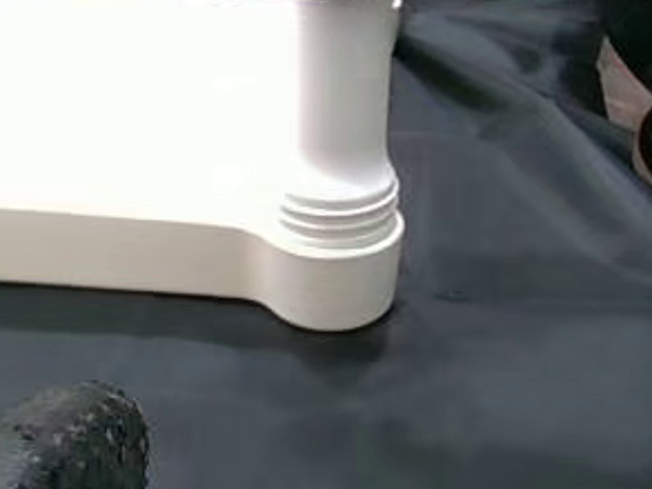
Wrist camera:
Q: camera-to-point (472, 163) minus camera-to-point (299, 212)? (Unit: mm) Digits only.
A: 187
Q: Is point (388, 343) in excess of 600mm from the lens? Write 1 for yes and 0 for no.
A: 0
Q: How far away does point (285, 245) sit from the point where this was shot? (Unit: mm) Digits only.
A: 381
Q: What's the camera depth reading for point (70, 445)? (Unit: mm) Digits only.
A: 77
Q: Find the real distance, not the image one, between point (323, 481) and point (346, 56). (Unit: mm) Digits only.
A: 155
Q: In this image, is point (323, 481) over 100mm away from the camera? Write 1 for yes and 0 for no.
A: 1
